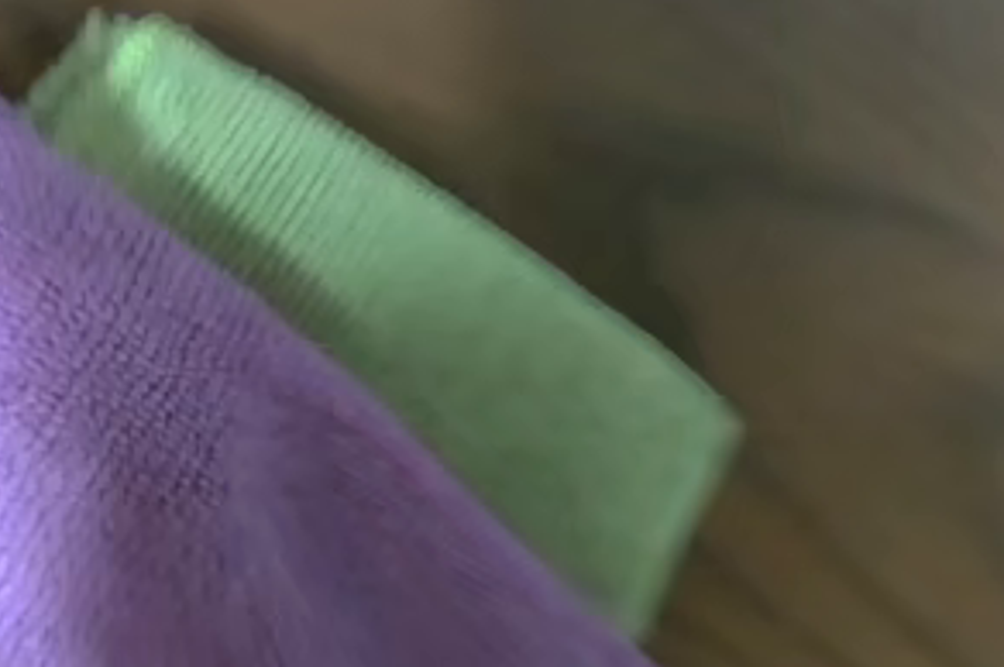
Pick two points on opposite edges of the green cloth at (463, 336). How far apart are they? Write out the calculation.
Actual span ≈ 11.8 cm
Edges: (95, 21), (688, 528)
Span in pixels = √((688 - 95)² + (528 - 21)²) = 780 px
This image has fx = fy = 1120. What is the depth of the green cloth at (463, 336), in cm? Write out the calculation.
Depth = focal length · actual span / span in pixels = 1120 · 11.8 / 780 = 16.9 cm
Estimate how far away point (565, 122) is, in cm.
20.1
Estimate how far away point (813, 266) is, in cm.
21.0
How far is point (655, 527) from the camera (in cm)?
17.1
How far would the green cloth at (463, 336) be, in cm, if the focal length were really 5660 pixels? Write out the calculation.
Depth = focal length · actual span / span in pixels = 5660 · 11.8 / 780 = 85.6 cm
